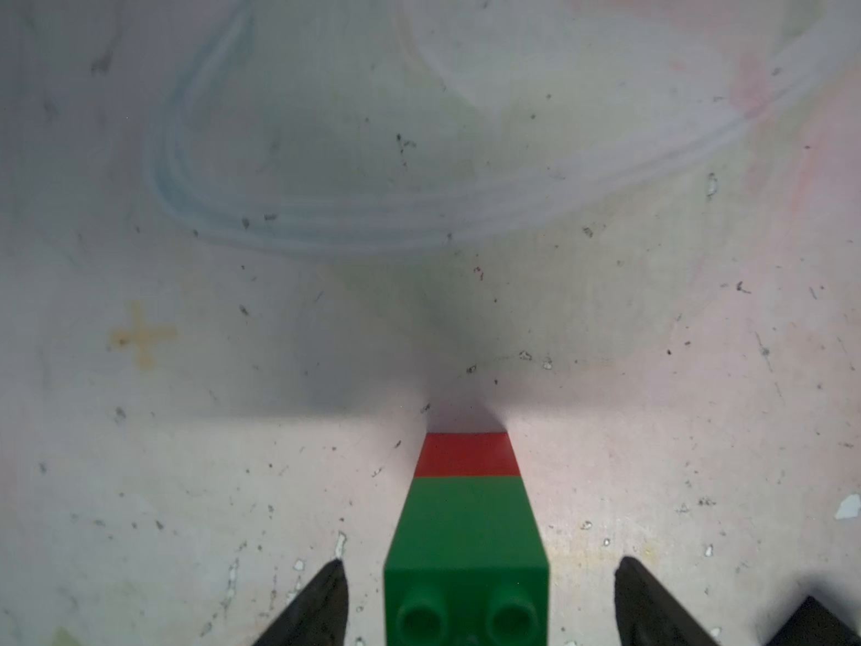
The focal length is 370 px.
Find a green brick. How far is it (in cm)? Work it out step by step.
Location: (466, 545)
Opposite edges: (384, 569), (548, 569)
Size in the image = 548 - 384 = 164 px
Actual size ~ 3.1 cm
Depth = focal length * actual size / size in the image = 370 * 3.1 / 164 = 7.0 cm
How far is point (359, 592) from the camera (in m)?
0.152
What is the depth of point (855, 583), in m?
0.156
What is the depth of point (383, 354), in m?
0.140
